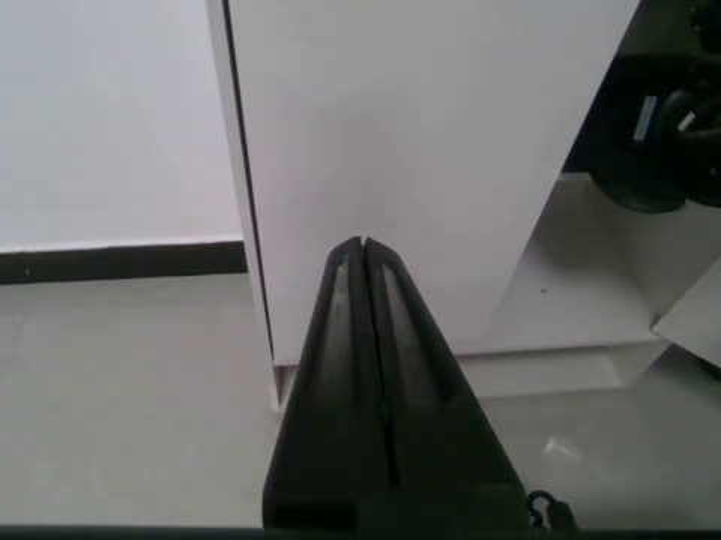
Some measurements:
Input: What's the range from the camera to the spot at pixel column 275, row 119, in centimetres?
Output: Somewhere near 25.8 centimetres.
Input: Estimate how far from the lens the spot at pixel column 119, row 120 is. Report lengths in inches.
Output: Its depth is about 18.6 inches.
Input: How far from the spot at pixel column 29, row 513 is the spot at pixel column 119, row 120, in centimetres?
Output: The distance is about 40.1 centimetres.
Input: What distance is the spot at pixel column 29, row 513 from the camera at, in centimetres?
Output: Close to 45.3 centimetres.
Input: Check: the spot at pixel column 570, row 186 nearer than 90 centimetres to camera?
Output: yes
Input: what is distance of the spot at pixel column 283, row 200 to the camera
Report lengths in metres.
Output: About 0.299 metres from the camera.
